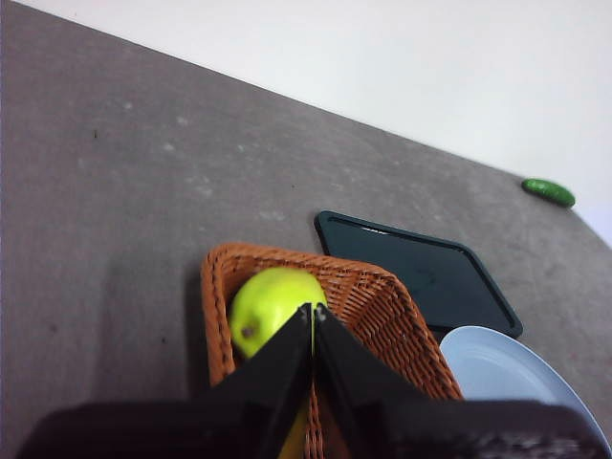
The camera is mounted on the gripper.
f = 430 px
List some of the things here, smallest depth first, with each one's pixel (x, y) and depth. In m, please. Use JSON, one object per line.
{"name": "green apple", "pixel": [271, 296], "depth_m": 0.297}
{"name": "brown wicker basket", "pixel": [369, 299], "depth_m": 0.411}
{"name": "light blue plate", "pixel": [486, 363], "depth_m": 0.482}
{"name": "dark green tray", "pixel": [451, 287], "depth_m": 0.566}
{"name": "green cucumber", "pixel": [552, 191], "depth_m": 1.028}

